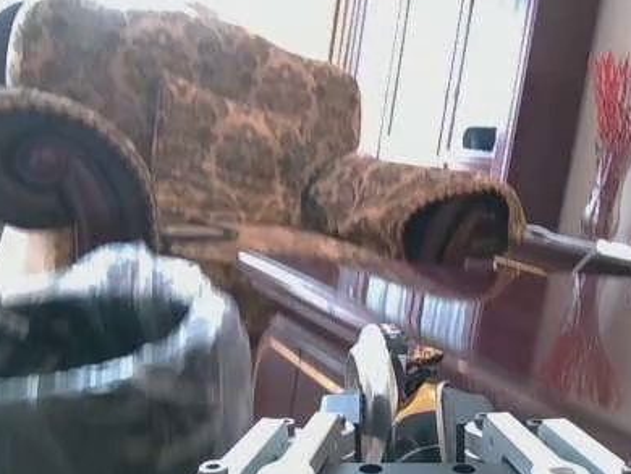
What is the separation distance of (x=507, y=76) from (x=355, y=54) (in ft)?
4.470

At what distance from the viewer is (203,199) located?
1.572 m

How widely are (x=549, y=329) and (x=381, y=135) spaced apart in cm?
303.9

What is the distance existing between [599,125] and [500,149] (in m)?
0.417

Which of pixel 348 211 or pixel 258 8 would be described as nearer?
pixel 348 211

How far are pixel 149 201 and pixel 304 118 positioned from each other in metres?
0.861

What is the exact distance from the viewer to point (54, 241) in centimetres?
109.4

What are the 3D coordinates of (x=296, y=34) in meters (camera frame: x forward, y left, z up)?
(3.866, 0.107, 1.211)

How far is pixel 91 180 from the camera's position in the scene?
3.506 feet

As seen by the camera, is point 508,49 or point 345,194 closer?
point 345,194

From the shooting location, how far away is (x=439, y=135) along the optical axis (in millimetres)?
3118

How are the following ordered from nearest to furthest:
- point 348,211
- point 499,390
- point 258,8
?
point 499,390 → point 348,211 → point 258,8

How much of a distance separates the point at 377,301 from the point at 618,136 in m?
2.236

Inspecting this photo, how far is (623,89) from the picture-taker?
2.414 m

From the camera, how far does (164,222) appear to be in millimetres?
1407

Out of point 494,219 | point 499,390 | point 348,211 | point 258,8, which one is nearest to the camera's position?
point 499,390

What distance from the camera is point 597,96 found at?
97.68 inches

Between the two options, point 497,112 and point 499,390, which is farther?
point 497,112

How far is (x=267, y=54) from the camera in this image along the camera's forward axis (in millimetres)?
1855

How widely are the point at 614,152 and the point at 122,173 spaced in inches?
81.26

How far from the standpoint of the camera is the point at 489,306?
2.156 feet

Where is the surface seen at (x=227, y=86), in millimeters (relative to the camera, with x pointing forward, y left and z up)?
(1767, 238, 408)

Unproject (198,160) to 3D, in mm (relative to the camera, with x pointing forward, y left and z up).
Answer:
(1605, 288, 186)
